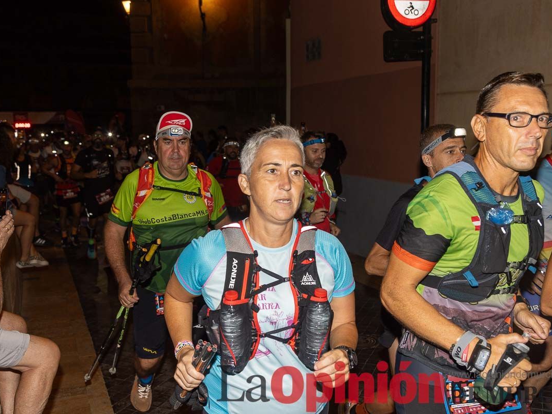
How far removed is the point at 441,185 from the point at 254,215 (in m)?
0.89

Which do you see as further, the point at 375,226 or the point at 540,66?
the point at 375,226

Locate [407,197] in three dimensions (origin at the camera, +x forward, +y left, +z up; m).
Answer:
(3.98, -0.94, 0.06)

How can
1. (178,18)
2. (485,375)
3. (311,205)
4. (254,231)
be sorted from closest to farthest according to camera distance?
(485,375) → (254,231) → (311,205) → (178,18)

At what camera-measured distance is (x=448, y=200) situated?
2.50 metres

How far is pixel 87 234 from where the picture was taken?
1237 cm

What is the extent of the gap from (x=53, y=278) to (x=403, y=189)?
6.05 metres

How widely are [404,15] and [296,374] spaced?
18.2ft

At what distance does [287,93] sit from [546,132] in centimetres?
1199

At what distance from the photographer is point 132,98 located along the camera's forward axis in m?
23.0

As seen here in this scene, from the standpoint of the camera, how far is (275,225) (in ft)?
8.56

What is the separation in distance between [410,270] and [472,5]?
6.91 metres

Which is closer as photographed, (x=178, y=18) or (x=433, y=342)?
(x=433, y=342)

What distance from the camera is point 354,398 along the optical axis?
15.1 feet

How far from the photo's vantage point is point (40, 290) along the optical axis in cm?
851

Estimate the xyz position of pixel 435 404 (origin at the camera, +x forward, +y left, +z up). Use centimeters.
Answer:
(272, -78, -97)

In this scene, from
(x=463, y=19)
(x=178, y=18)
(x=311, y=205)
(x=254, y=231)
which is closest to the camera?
(x=254, y=231)

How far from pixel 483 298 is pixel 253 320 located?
1077mm

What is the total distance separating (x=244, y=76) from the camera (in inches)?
922

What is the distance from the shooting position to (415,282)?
2468 millimetres

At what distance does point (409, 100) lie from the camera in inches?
367

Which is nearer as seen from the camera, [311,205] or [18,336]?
[18,336]

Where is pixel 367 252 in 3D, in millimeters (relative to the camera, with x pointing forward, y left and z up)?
(10670, -1745, -868)
